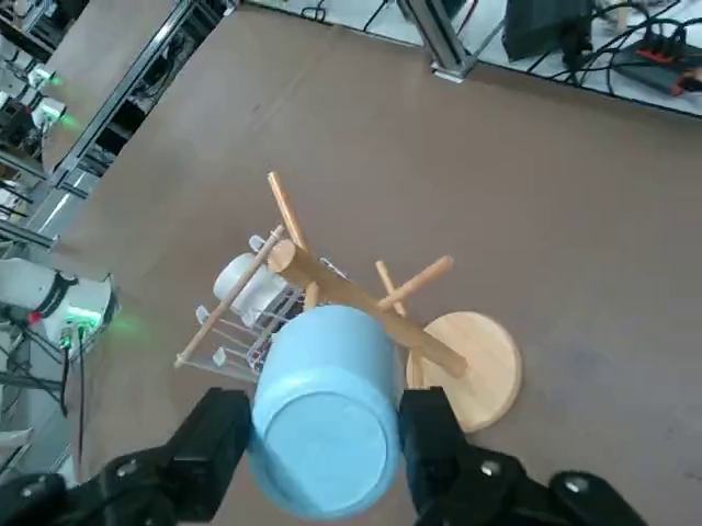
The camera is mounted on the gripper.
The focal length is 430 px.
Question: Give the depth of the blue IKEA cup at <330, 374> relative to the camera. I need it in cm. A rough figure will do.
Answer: Depth: 13 centimetres.

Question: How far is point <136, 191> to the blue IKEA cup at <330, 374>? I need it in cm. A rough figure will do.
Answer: It's about 149 centimetres.

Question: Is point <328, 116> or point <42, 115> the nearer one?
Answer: The nearer one is point <328, 116>.

